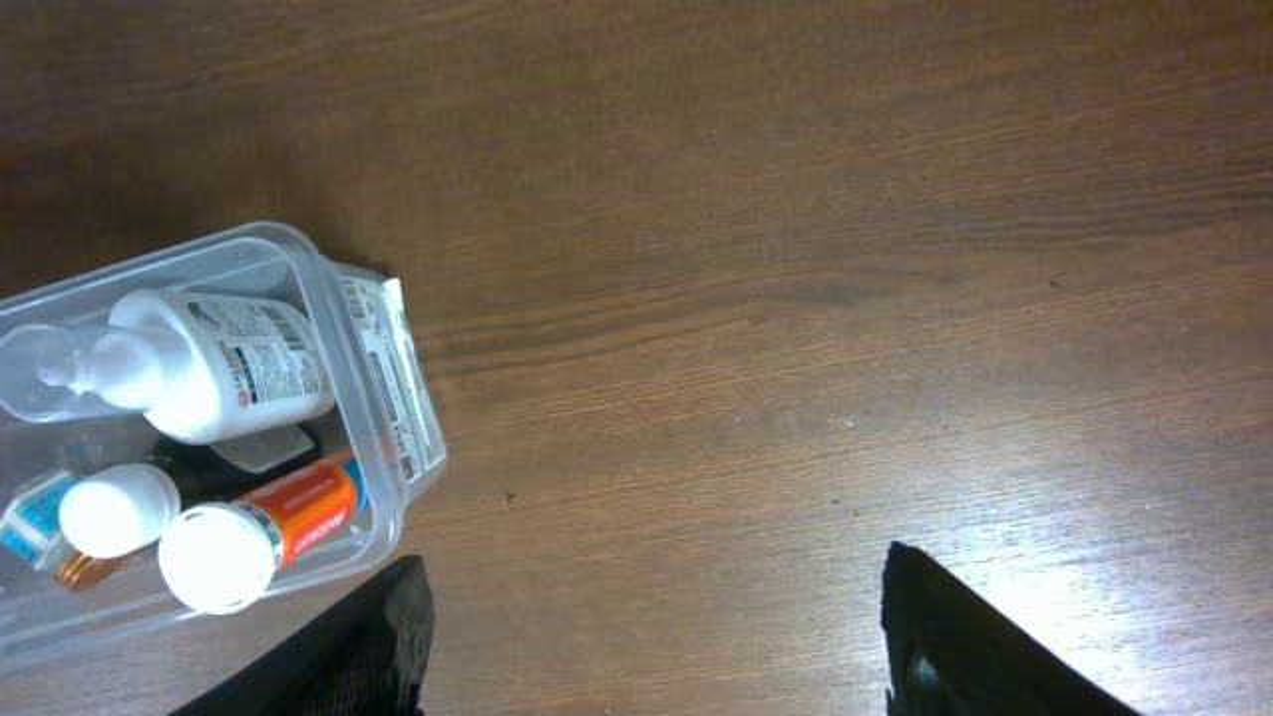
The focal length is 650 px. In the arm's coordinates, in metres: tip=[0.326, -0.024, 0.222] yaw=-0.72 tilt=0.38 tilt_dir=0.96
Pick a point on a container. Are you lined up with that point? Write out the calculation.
Container: pixel (259, 259)
Spot straight below the gripper: (651, 400)
Gap right in the image ~ -0.143 m
Gap up in the image ~ 0.062 m
Image right, in the arm's axes = (cos(yaw), sin(yaw)) = (cos(-0.72), sin(-0.72)) = (0.752, -0.659)
Image up, in the arm's axes = (-sin(yaw), cos(yaw)) = (0.659, 0.752)
Move = gap right * image right + gap up * image up = -0.143 * (0.752, -0.659) + 0.062 * (0.659, 0.752) = (-0.067, 0.141) m
New position = tip + move = (0.326, -0.024) + (-0.067, 0.141) = (0.259, 0.117) m
Distance to move = sqrt((-0.067)**2 + 0.141**2) = 0.156 m
Lined up (within 0.02 m)? 0.156 >= 0.02, so no
